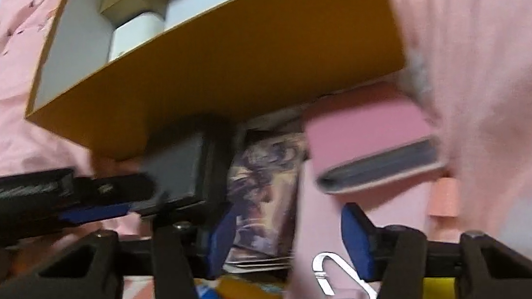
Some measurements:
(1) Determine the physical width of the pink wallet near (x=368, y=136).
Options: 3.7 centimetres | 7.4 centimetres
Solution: 7.4 centimetres
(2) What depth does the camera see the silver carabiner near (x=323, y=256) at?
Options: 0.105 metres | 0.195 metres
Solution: 0.195 metres
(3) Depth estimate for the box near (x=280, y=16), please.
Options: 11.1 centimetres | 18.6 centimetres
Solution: 18.6 centimetres
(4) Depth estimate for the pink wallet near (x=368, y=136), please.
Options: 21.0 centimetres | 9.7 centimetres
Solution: 21.0 centimetres
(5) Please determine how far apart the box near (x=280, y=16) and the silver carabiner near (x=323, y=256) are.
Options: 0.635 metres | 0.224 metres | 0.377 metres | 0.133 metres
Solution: 0.133 metres
